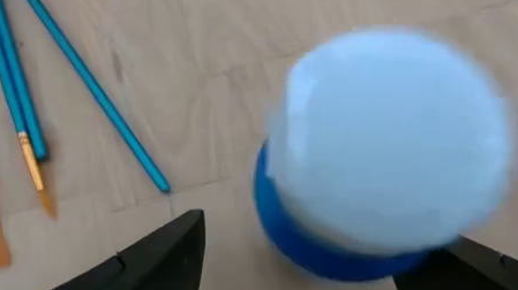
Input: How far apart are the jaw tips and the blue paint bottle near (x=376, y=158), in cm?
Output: 5.2
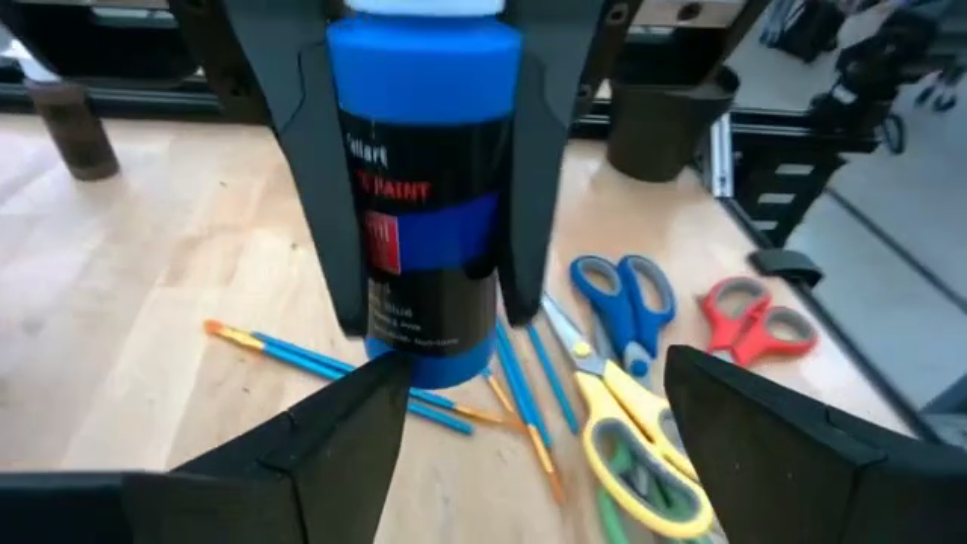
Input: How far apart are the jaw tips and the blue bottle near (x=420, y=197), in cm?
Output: 4.5
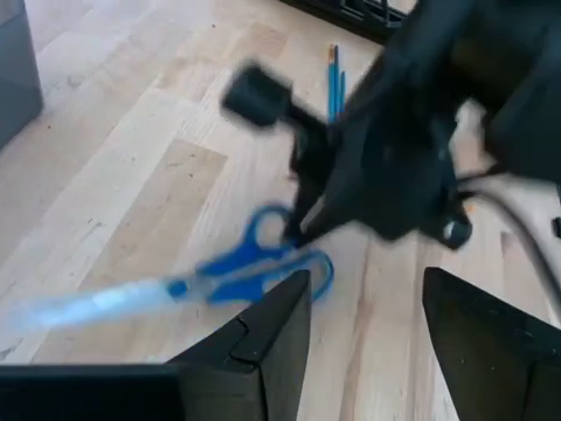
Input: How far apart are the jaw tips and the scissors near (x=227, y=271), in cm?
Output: 18.6
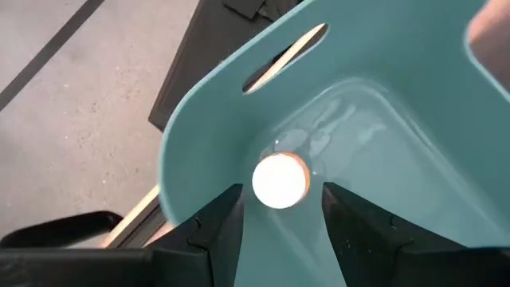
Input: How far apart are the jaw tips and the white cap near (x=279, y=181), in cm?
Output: 2.2
